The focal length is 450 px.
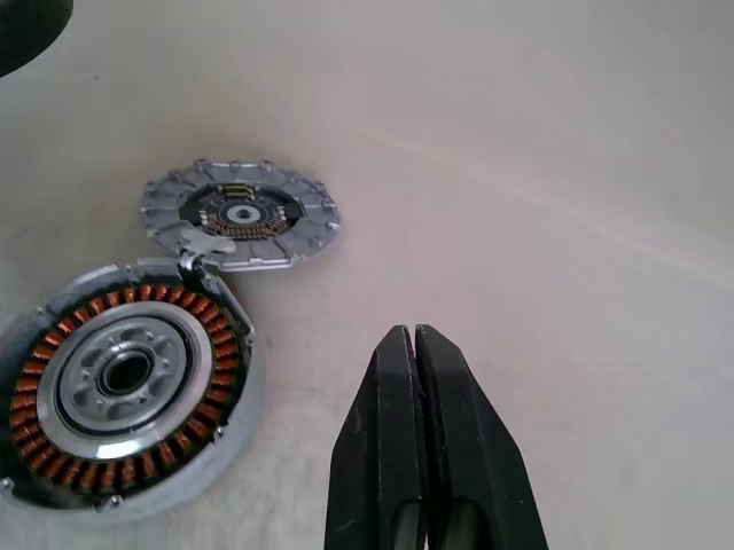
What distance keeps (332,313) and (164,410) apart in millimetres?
77

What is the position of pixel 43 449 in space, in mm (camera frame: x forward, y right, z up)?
(142, -101, -56)

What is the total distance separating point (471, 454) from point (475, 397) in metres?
0.01

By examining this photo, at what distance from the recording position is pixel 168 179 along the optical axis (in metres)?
0.21

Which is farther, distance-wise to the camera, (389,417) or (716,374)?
(716,374)

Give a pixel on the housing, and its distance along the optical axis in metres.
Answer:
(243, 401), 0.148 metres

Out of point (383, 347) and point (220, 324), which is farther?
point (220, 324)

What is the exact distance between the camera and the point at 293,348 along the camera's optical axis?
187mm

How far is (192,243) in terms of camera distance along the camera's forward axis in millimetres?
180

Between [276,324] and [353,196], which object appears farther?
[353,196]

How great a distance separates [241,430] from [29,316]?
0.291ft

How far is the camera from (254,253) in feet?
0.61

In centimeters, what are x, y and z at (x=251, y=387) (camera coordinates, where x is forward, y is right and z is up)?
(15.3, -3.7, -3.9)

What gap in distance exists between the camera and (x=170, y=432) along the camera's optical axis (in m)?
0.14

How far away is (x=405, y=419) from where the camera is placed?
7.1 centimetres

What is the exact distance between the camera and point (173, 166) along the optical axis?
254 millimetres

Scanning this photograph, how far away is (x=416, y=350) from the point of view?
0.304ft

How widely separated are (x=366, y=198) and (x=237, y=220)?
0.229 ft
